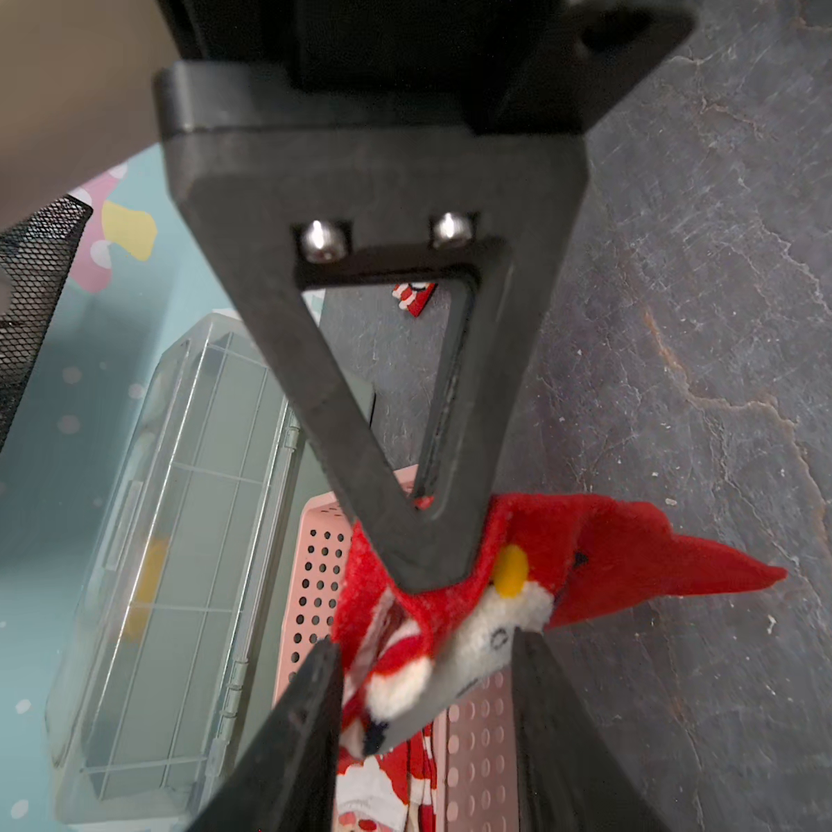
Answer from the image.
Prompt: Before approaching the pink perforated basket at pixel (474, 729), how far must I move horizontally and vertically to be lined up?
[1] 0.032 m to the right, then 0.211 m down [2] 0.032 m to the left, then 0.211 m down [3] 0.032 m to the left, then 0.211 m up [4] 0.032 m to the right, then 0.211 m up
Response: 1

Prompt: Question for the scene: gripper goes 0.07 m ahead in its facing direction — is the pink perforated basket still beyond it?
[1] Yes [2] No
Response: 1

